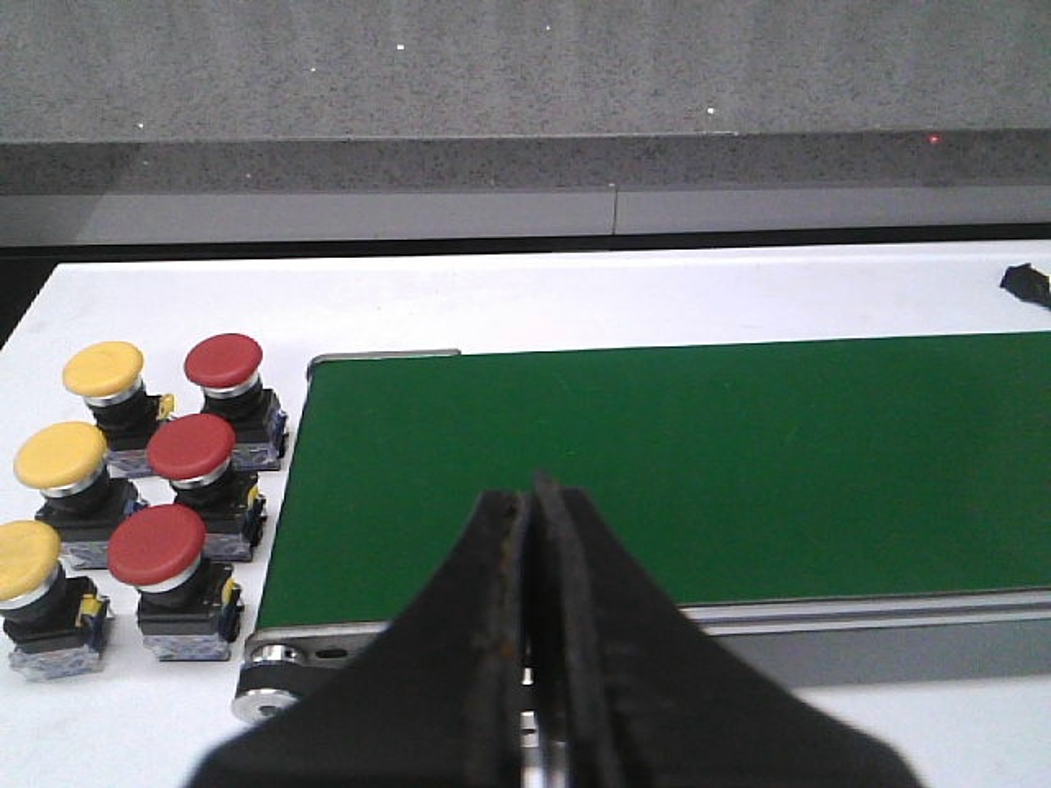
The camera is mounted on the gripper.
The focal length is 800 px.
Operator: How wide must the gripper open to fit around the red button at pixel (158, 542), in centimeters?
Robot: 4
